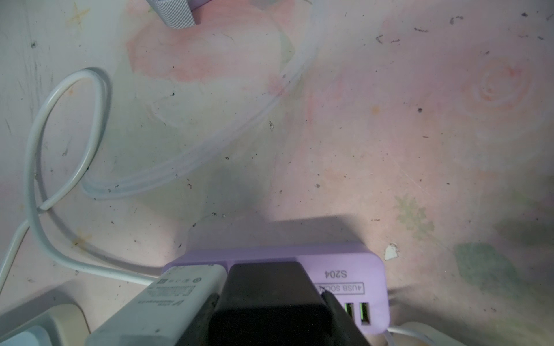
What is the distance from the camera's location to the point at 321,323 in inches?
2.82

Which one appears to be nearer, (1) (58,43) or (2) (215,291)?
(2) (215,291)

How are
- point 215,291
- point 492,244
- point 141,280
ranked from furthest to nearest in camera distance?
1. point 141,280
2. point 492,244
3. point 215,291

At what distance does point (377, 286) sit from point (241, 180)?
0.124 meters

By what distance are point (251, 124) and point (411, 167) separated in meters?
0.130

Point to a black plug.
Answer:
[263, 276]

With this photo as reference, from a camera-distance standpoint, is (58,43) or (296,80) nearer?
(296,80)

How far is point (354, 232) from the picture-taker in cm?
15.2

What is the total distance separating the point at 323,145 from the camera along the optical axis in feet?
0.515

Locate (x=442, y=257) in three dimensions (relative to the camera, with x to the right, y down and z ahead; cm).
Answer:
(12.6, 5.0, 14.3)

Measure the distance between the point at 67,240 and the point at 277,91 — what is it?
0.241 m

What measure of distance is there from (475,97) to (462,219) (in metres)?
0.084

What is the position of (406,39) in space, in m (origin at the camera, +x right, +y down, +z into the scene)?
(0.105, -0.106, 0.150)

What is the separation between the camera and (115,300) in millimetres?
180

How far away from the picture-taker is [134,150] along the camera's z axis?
0.181 meters

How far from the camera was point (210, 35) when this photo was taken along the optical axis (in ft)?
0.568

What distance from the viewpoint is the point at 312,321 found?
0.071 metres

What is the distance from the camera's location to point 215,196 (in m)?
0.169
